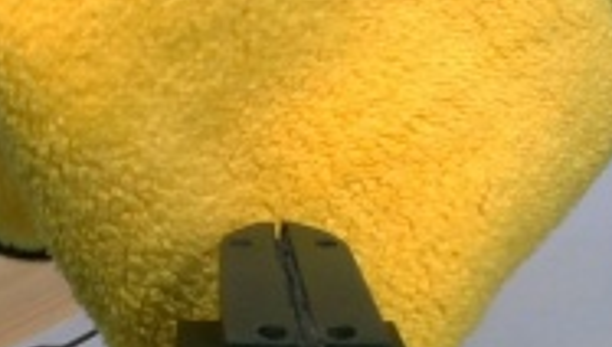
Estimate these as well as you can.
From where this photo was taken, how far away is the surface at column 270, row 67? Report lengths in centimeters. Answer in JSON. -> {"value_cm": 10.7}
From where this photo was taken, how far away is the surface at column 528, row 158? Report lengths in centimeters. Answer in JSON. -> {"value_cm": 13.8}
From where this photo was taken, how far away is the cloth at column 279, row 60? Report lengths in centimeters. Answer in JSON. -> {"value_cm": 10.9}
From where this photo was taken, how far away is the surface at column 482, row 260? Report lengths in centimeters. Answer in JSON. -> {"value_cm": 12.3}
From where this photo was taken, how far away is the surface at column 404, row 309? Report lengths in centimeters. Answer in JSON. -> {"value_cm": 11.1}
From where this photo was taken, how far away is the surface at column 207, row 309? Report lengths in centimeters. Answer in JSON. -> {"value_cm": 10.1}
